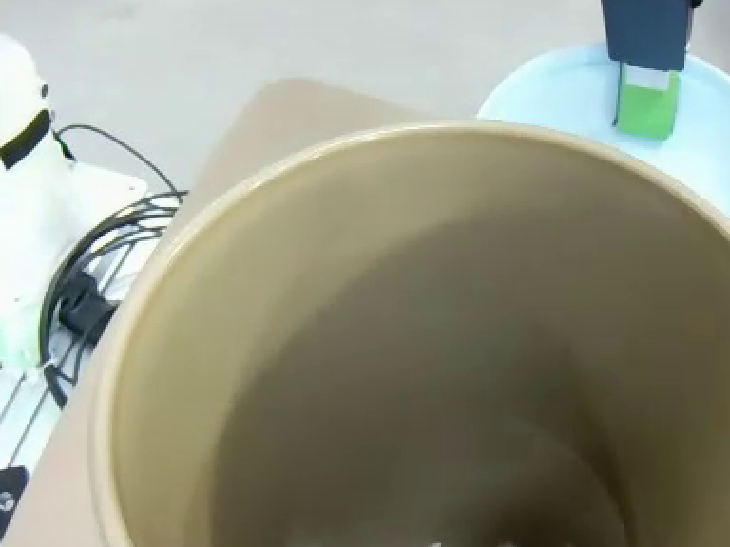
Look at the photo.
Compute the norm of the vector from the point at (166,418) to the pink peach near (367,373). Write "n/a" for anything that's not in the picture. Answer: n/a
Find the cup. Give the pixel, then the depth in millimetres. Write "n/a" for anything that's not in the picture. Answer: (461,458), 157 mm
